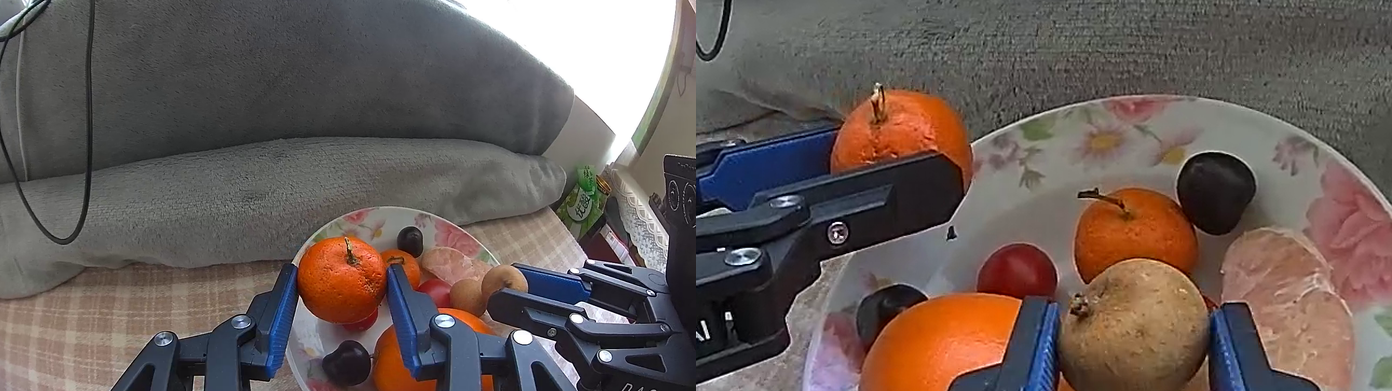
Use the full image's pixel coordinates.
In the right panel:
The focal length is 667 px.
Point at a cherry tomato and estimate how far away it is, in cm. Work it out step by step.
Location: (1018, 272)
Edge pixels: (979, 270), (1056, 270)
Span in pixels = 1056 − 979 = 77 px
Real span ≈ 2.4 cm
Depth = focal length × real span / span in pixels = 667 × 2.4 / 77 = 20.8 cm
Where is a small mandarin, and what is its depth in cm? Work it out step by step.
Location: (1134, 235)
Edge pixels: (1074, 237), (1193, 227)
Span in pixels = √((1193 − 1074)² + (237 − 227)²) = 119 px
Real span ≈ 3.5 cm
Depth = focal length × real span / span in pixels = 667 × 3.5 / 119 = 19.6 cm
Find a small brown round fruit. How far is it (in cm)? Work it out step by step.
Location: (1134, 332)
Edge pixels: (1060, 331), (1209, 340)
Span in pixels = √((1209 − 1060)² + (340 − 331)²) = 149 px
Real span ≈ 2.6 cm
Depth = focal length × real span / span in pixels = 667 × 2.6 / 149 = 11.6 cm
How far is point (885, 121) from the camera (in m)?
0.167
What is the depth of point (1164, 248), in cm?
18.8
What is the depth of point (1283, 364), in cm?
14.2
